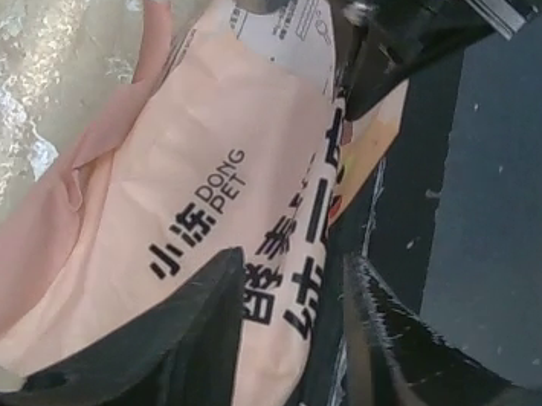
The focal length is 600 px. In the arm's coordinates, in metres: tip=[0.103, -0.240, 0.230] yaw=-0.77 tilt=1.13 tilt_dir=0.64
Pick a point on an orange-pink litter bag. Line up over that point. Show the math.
Orange-pink litter bag: pixel (209, 156)
Spot straight below the gripper: (186, 300)
Error right in the picture ~ -0.007 m (measured in the arm's xy plane; from this camera angle, the point appears right of the landing spot)
Error up in the picture ~ 0.055 m
Picture right, in the arm's axes = (cos(yaw), sin(yaw)) = (cos(-0.77), sin(-0.77)) = (0.718, -0.696)
Picture up, in the arm's axes = (-sin(yaw), cos(yaw)) = (0.696, 0.718)
Move = error right * picture right + error up * picture up = -0.007 * (0.718, -0.696) + 0.055 * (0.696, 0.718) = (0.033, 0.044) m
New position = tip + move = (0.103, -0.240) + (0.033, 0.044) = (0.136, -0.196) m
Length of the move = sqrt(0.033**2 + 0.044**2) = 0.055 m
Lined up before moving (within 0.02 m)? 0.055 >= 0.02, so no
